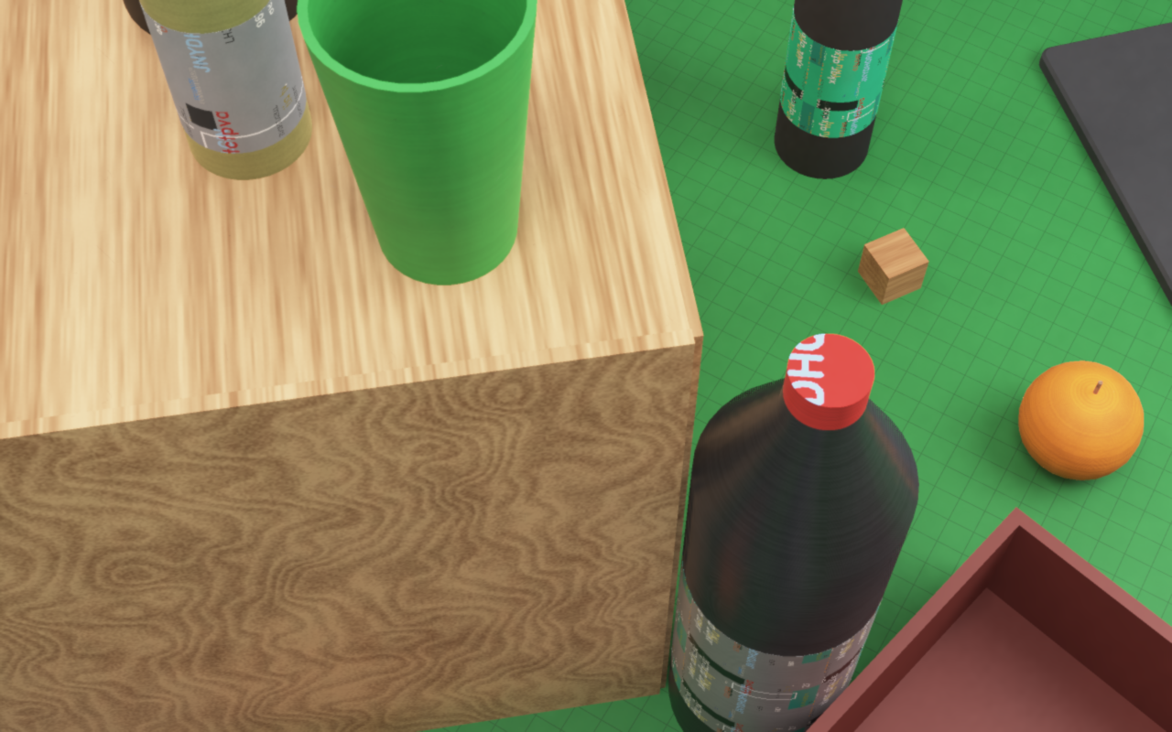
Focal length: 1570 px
Question: From this vantage point, how far off is the block seen at (893, 266)?
Answer: 913 mm

Question: Camera-wise, the bottle seen at (787, 544) or the cup seen at (430, 134), which is closer?
Answer: the cup

Question: Say how far the surface at (136, 651) is from the block seen at (893, 266).
Answer: 480 mm

Question: Guess how far the surface at (1161, 632) is from the lens.
Answer: 739 mm

Question: please estimate depth for the surface at (780, 334)
Answer: 921 mm

Question: Please tell me the depth of the surface at (142, 689) as seen from the camera.
Answer: 694 mm

Question: Tell which is farther away: the surface at (1033, 8) or the surface at (529, 497).
Answer: the surface at (1033, 8)

Question: Is the surface at (705, 51) nearer to the camera than the surface at (136, 651), or the other way round?
Answer: the surface at (136, 651)

